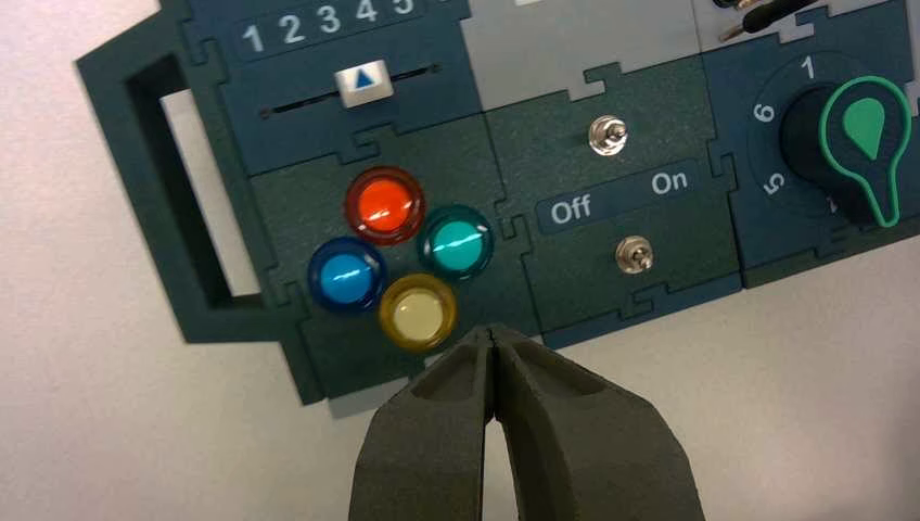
Query: Find the true width of the blue button at pixel (346, 277). [centimetres]
Result: About 2.1 cm
Query: Set the gripper width for the green button at pixel (458, 238): how wide is it? [centimetres]
Result: About 2.0 cm
